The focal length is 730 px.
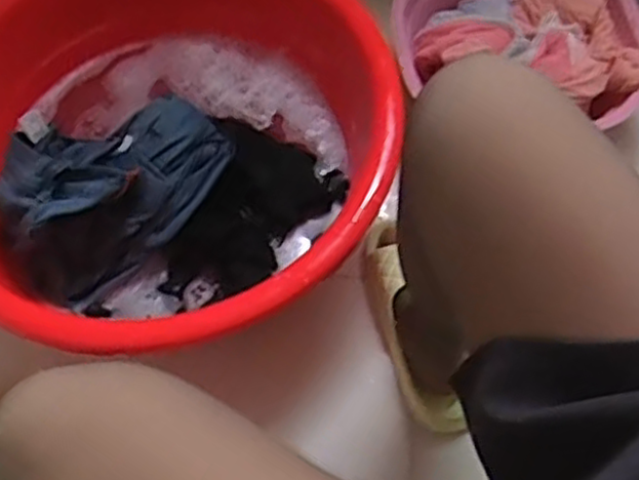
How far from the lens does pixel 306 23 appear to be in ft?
2.941

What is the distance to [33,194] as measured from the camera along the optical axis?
76.2cm

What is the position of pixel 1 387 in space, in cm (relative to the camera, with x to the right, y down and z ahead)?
(-36.7, 17.0, 84.9)

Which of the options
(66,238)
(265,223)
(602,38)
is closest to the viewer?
(66,238)

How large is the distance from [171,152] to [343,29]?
0.247 meters

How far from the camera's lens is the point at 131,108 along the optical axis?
97.7cm

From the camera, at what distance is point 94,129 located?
38.65 inches

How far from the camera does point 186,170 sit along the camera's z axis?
2.747 ft

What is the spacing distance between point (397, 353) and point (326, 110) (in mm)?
328

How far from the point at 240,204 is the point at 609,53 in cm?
52.1

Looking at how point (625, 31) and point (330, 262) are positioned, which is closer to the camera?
point (330, 262)

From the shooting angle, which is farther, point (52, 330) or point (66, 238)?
point (66, 238)

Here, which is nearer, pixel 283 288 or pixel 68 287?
pixel 283 288

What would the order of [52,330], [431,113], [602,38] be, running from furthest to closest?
[602,38] → [52,330] → [431,113]

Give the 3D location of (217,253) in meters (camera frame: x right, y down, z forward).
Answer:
(-0.121, 0.017, 0.876)

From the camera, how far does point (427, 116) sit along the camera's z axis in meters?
0.528

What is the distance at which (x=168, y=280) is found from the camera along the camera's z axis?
2.825ft

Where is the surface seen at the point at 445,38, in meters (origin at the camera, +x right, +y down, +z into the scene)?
(0.163, -0.261, 0.954)

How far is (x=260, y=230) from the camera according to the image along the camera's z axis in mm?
885

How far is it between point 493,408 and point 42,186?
0.522m

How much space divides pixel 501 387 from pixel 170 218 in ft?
1.596

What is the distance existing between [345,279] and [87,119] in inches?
15.76

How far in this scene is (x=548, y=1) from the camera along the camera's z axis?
0.994 metres
